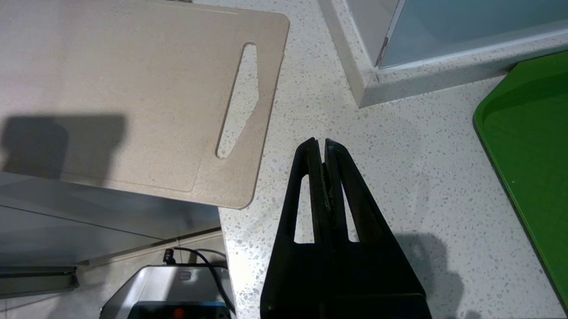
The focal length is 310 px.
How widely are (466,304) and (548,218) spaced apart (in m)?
0.122

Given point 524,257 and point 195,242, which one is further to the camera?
point 195,242

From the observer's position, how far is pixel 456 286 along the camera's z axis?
27.6 cm

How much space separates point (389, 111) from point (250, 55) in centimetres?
18.0

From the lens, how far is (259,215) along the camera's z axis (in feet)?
1.006

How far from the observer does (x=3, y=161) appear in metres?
0.335

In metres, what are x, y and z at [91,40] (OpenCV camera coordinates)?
(-0.244, -0.151, 0.389)

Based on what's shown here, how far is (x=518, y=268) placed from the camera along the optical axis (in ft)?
0.914

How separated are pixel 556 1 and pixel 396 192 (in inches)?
8.95

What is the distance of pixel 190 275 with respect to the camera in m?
0.976

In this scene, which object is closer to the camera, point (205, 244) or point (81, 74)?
point (81, 74)

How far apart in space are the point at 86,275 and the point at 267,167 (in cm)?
115.3

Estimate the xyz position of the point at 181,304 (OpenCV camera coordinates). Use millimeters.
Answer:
(-317, 449, 944)

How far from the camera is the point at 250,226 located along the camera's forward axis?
0.303 metres

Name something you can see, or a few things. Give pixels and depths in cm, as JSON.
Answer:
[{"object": "green tray", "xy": [549, 168], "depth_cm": 30.6}, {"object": "board", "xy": [121, 92], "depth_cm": 36.2}]

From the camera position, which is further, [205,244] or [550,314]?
[205,244]

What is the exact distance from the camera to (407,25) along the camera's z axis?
0.828ft

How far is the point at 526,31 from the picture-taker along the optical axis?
0.298m
